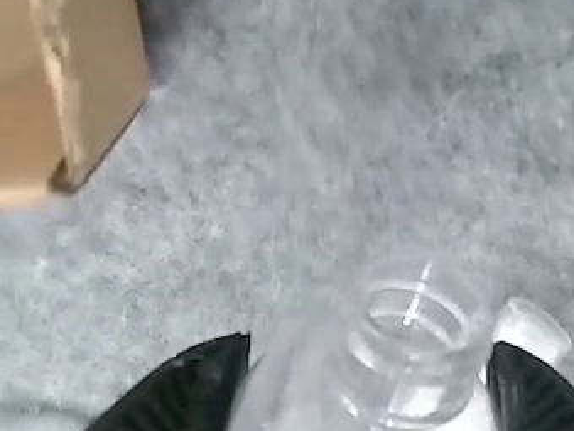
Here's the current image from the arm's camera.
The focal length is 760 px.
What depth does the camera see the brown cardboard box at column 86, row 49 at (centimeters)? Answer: 11.9 centimeters
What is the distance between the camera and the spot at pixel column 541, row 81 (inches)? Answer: 6.1 inches
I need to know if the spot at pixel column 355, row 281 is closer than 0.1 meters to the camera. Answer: no
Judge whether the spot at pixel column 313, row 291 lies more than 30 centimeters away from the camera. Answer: no
